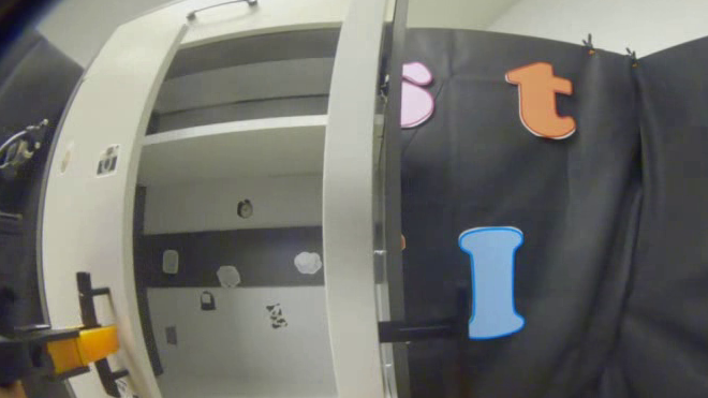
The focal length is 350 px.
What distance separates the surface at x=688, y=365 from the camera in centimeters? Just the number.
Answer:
36.9
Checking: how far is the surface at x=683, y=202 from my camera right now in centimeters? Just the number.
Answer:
49.6
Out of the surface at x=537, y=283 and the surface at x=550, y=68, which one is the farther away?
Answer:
surface at x=550, y=68
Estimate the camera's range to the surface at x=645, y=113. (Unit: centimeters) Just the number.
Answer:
65.6
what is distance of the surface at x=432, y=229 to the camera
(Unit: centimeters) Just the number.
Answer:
74.5
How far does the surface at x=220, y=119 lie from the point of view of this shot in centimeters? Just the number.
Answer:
65.5
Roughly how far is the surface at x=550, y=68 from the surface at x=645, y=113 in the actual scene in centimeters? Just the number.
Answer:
29.5
